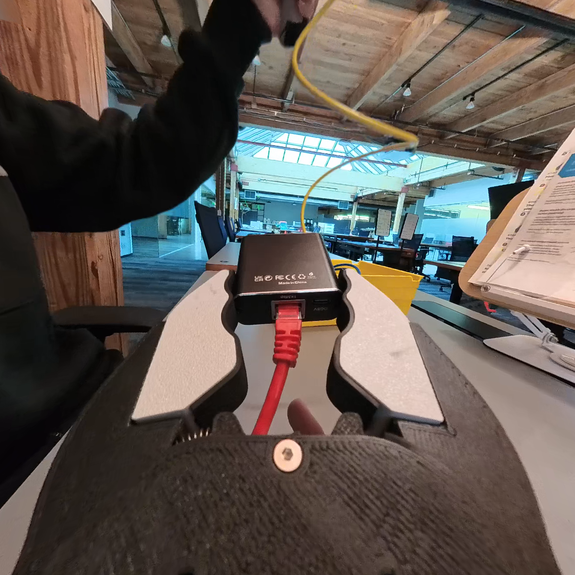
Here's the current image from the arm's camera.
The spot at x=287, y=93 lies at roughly 422.0 centimeters from the camera.
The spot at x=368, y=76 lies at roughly 393.4 centimeters from the camera.
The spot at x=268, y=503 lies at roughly 4.3 centimeters from the camera.
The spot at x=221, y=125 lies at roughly 36.1 centimeters from the camera.
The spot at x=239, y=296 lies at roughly 11.2 centimeters from the camera.
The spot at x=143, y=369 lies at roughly 7.2 centimeters from the camera.
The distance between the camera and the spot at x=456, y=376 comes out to 7.1 centimeters.
